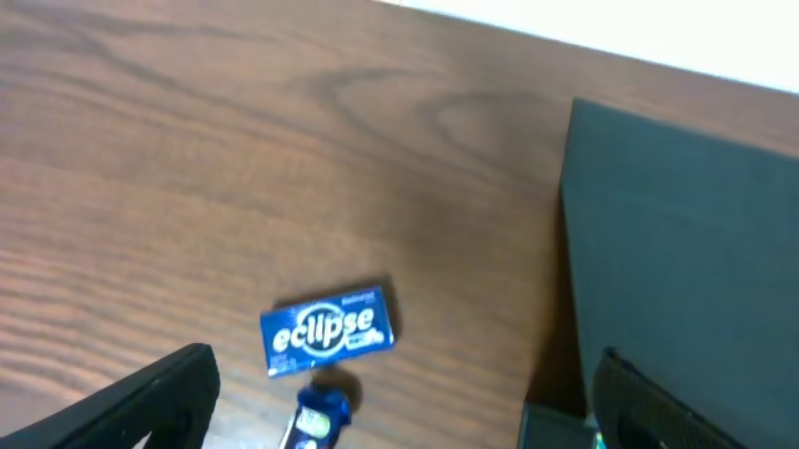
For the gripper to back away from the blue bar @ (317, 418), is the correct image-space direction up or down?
Up
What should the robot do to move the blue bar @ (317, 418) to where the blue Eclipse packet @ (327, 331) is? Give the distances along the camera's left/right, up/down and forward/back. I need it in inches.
0 inches right, then 2 inches up, then 1 inch forward
